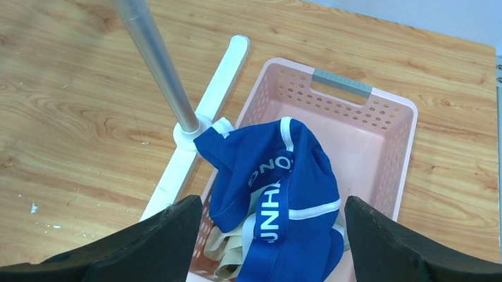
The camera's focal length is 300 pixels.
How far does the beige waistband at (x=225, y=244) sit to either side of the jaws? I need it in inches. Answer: left by 2.5 in
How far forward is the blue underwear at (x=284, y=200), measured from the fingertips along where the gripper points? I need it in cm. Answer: 6.9 cm
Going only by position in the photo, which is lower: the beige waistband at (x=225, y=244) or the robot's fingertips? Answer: the beige waistband at (x=225, y=244)
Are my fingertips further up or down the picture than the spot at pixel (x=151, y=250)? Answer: up
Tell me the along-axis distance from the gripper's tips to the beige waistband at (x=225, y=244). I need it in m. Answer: 0.077 m
